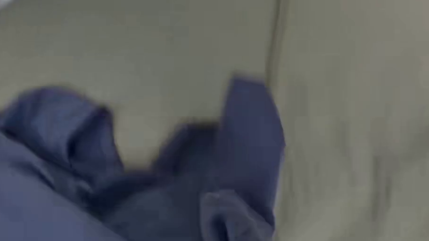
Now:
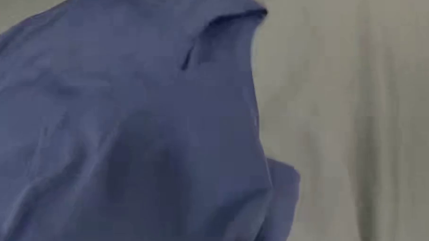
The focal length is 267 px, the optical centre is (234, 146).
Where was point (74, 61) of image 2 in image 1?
out of view
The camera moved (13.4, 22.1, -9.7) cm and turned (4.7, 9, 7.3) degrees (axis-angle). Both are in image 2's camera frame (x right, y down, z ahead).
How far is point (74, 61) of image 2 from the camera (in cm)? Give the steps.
Match in image 1: out of view, so can't triangulate
Estimated depth ≈ 24.6 cm
